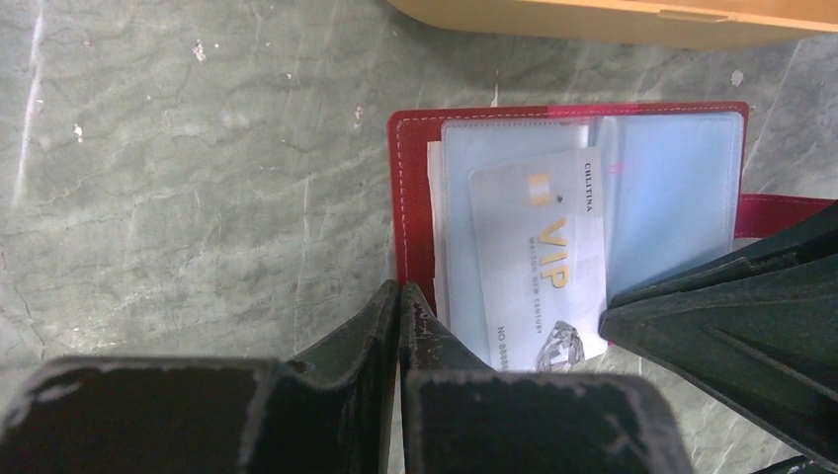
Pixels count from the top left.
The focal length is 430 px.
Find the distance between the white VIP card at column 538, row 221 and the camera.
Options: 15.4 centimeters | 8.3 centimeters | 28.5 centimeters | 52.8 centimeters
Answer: 15.4 centimeters
